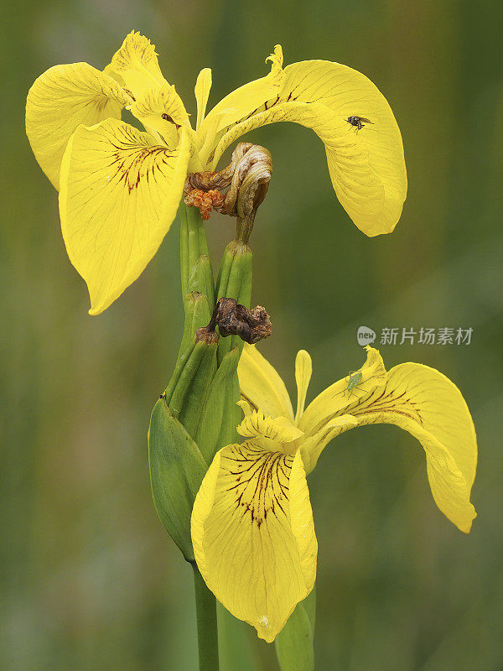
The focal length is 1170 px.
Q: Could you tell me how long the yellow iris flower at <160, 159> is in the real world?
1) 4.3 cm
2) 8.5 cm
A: 2
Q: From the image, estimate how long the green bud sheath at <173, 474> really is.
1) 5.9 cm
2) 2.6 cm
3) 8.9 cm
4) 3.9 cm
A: 4
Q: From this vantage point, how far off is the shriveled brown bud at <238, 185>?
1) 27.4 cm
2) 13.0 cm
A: 1
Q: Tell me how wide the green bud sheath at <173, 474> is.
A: 1.3 cm
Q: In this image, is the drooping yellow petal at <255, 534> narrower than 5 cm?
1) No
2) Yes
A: 2
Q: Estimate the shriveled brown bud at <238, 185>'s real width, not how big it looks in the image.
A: 1.3 cm
